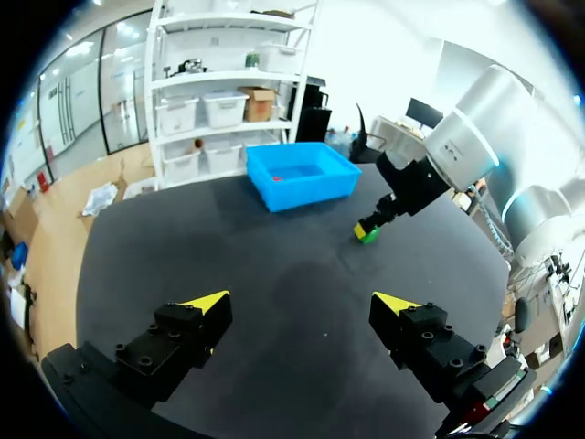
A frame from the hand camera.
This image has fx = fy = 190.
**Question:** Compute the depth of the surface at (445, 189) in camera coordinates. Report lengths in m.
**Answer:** The camera is 0.206 m from the surface at (445, 189).

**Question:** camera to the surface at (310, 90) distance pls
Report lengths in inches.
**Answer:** It's 59.3 in away.

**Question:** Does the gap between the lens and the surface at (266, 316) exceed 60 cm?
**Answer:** no

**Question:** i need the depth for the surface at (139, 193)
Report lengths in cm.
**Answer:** It's 112.9 cm away.

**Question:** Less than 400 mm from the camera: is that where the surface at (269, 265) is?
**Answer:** yes

